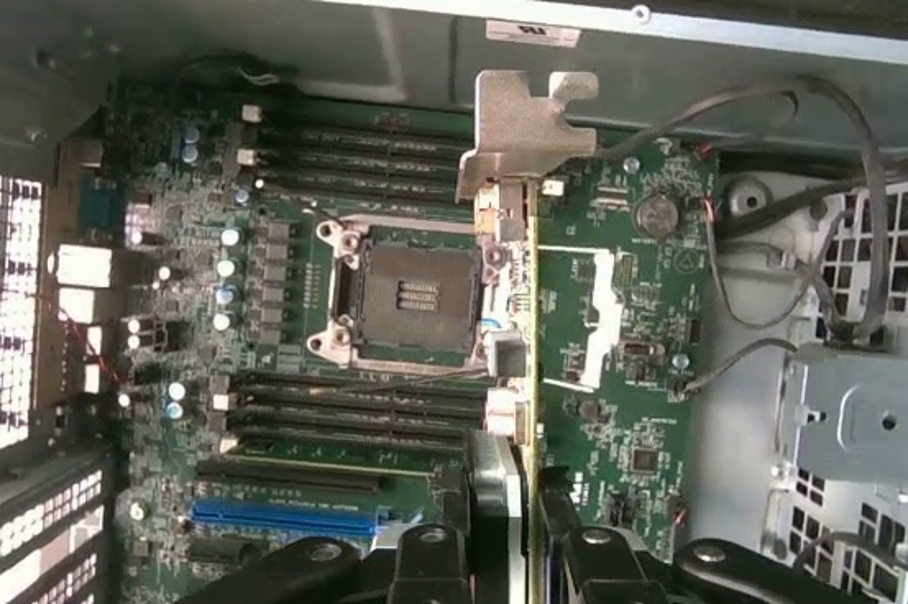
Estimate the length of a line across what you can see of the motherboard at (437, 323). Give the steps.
Real size ~ 29.1 cm
Edges: (113, 355), (700, 298)
Size in pixels = sqrt((700 - 113)**2 + (355 - 298)**2) = 590 px
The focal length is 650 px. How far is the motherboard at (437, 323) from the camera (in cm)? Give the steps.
Depth = focal length * real size / size in pixels = 650 * 29.1 / 590 = 32.1 cm
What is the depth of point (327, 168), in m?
0.31
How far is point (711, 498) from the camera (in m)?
0.34
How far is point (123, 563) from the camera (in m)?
0.32
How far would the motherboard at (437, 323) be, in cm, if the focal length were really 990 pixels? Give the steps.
Depth = focal length * real size / size in pixels = 990 * 29.1 / 590 = 48.8 cm
